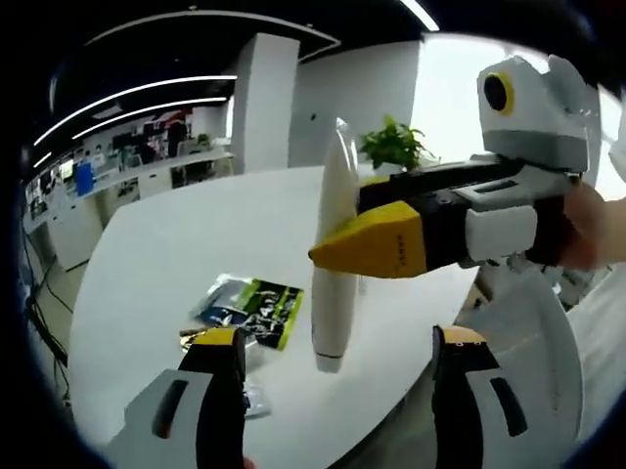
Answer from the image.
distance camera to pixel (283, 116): 2498 mm.
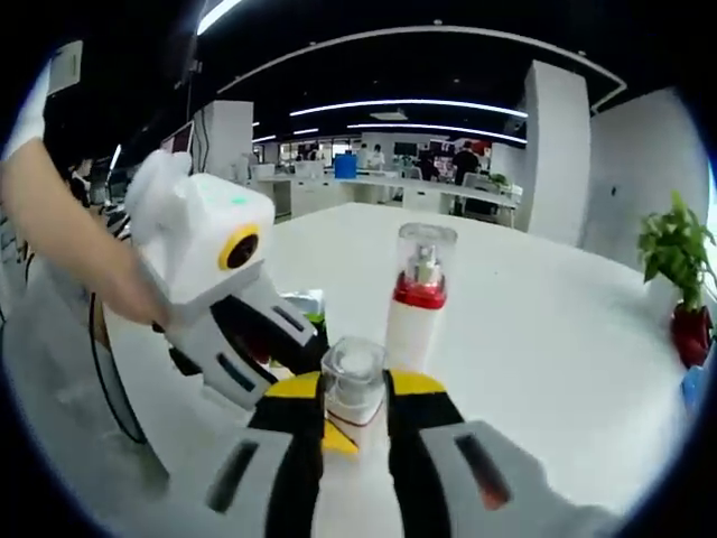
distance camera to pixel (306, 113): 4641 mm.
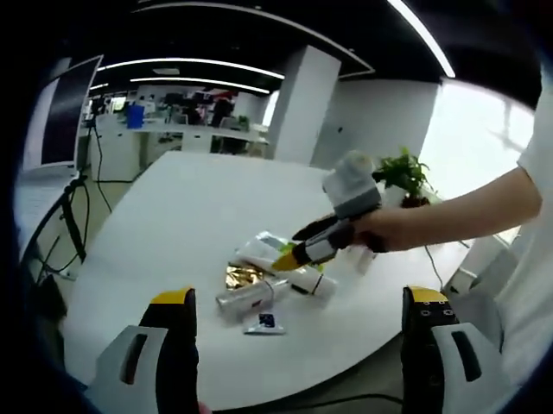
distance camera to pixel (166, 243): 292 mm.
